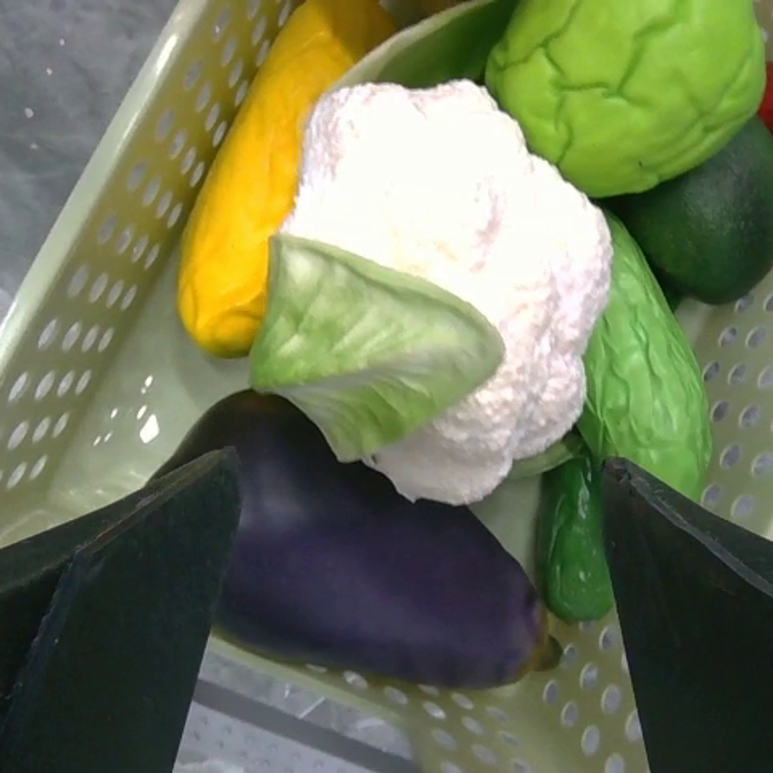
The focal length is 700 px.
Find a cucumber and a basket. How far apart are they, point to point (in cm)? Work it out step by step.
Cucumber: pixel (569, 551), depth ≈ 24.3 cm
Basket: pixel (95, 382), depth ≈ 22.8 cm
Offset in the image plane ≈ 16.8 cm
Depth offset = 24.3 − 22.8 = 1.5 cm
Distance = √(offset in the image plane² + depth offset²) = √(16.8² + 1.5²) = 16.9 cm
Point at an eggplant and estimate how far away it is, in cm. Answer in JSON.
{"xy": [376, 586], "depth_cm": 19.4}
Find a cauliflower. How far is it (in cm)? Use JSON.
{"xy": [427, 192], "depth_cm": 14.3}
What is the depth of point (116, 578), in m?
0.096
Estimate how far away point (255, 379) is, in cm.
14.1
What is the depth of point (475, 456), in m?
0.157
